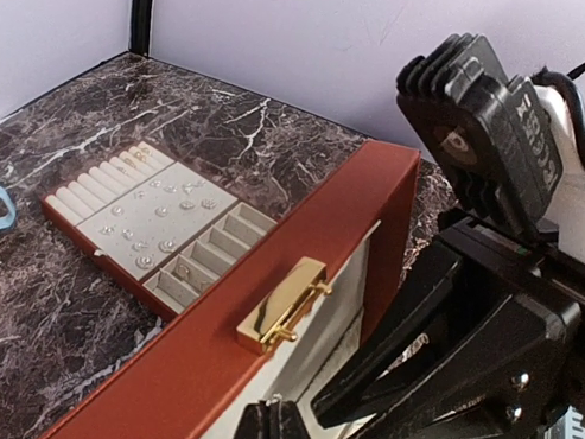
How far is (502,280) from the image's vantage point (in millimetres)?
126

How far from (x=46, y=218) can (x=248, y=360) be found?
14.58 inches

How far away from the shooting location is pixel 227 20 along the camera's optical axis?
0.667m

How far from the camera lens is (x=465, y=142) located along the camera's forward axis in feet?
0.318

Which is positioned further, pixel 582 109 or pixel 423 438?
pixel 423 438

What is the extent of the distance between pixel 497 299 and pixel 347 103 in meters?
0.603

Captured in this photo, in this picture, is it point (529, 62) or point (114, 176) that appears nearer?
point (114, 176)

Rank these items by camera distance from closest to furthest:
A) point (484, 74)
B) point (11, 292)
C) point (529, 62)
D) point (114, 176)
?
point (484, 74)
point (11, 292)
point (114, 176)
point (529, 62)

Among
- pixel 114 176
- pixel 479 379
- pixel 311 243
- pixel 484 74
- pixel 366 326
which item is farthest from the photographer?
pixel 114 176

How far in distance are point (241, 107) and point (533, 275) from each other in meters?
0.550

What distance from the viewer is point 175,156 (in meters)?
0.492

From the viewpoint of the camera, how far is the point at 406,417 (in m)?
0.114

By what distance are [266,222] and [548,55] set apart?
50.5cm

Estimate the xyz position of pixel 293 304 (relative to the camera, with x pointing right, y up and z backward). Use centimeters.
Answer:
(0.0, -2.2, -10.4)

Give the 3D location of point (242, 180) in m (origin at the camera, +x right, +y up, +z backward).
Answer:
(-0.060, 0.046, -0.488)

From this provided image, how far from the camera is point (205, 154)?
1.662 feet

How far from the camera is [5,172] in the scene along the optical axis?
1.310ft

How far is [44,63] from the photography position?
20.87 inches

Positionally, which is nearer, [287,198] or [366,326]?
[366,326]

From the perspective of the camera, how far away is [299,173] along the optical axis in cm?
52.3

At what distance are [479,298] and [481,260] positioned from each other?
1.6 cm

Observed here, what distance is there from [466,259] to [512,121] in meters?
0.071

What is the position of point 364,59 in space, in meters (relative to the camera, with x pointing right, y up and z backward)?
(0.122, 0.261, -0.629)
